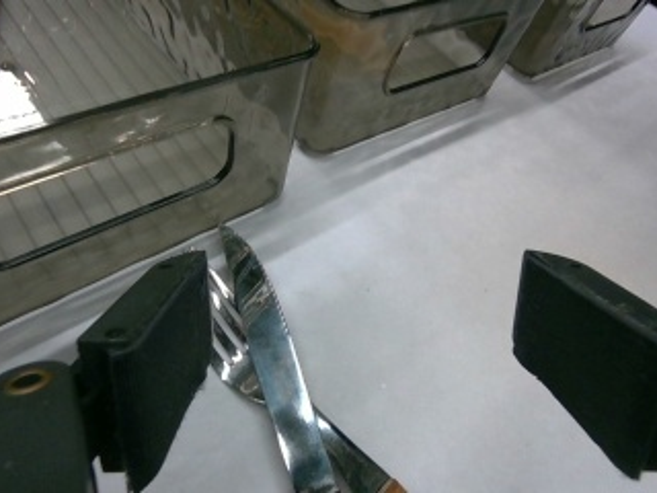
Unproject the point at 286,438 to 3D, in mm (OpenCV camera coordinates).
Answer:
(-14, 62, 144)

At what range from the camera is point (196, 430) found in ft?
0.471

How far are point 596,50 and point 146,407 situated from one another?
0.427m

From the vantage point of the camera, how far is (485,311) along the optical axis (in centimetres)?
19.5

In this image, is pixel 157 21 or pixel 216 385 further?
pixel 157 21

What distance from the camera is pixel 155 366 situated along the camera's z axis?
0.070m

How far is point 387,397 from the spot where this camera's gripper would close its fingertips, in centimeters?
7.1

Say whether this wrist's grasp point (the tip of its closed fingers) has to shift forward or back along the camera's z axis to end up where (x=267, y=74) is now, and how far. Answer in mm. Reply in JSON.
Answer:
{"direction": "forward", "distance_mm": 23}

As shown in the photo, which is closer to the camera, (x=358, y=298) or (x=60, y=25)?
(x=358, y=298)

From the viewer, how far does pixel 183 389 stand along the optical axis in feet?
0.268

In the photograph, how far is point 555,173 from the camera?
263 millimetres

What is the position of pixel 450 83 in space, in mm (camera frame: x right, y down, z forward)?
(68, -91, 247)

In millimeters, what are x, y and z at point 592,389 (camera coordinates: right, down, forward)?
(44, 24, 73)

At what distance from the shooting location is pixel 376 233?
20.6 centimetres

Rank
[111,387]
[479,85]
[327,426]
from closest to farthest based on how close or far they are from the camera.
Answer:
[111,387]
[327,426]
[479,85]

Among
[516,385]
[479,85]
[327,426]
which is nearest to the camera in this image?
[327,426]

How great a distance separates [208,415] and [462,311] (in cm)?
11.2

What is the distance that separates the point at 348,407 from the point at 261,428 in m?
0.031

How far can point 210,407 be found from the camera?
0.487ft

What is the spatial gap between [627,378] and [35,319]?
0.550 feet

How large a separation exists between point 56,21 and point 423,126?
21.0 centimetres

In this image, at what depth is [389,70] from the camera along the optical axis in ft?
0.662

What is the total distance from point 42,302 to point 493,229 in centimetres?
19.7

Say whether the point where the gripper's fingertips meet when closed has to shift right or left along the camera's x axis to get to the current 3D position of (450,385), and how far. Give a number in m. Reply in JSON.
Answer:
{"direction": "right", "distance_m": 0.037}

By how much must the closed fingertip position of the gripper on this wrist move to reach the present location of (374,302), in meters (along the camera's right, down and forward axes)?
(0.009, 0.017, 0.072)

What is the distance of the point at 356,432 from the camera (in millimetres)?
154
